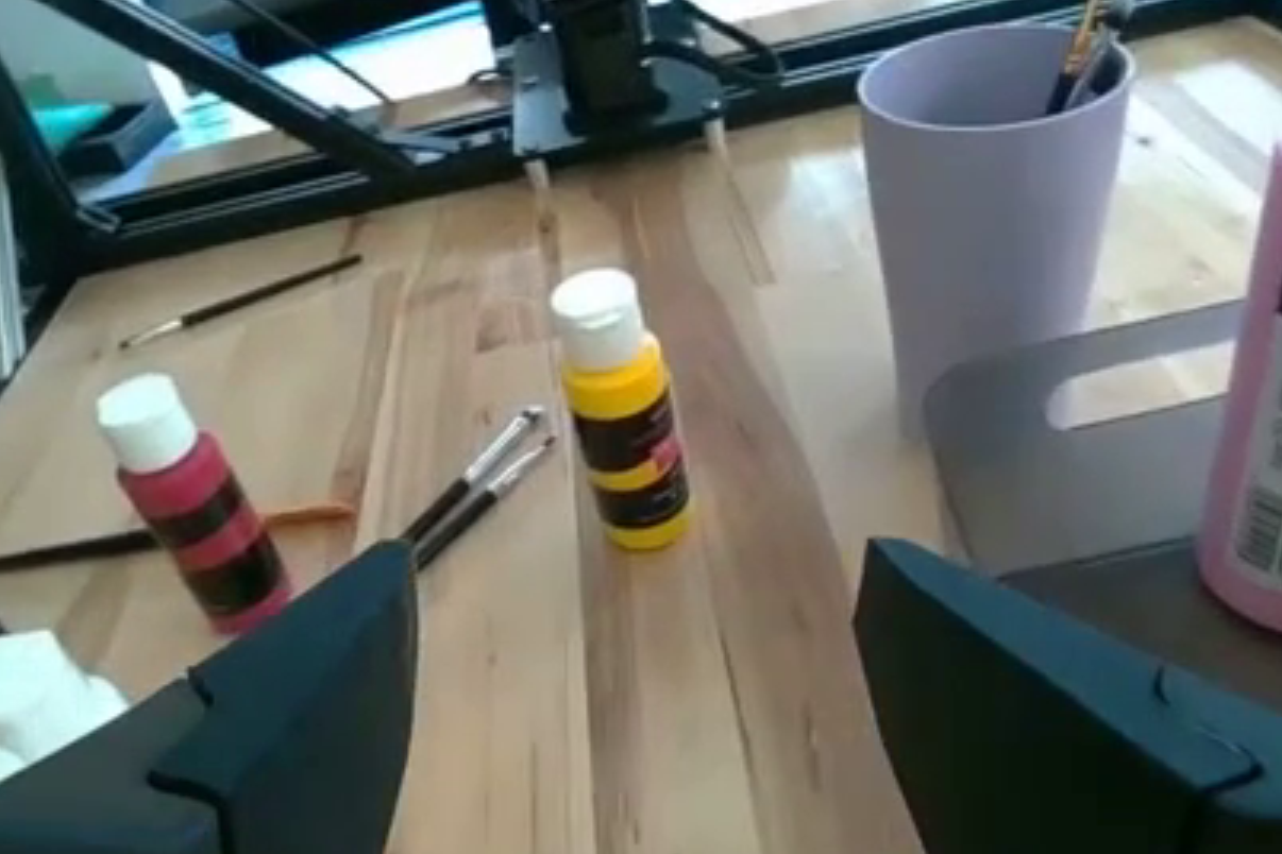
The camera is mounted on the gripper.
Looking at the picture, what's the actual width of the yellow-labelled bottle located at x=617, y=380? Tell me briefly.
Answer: Just about 0.031m.
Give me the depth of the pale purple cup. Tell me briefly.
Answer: 0.283m or so.
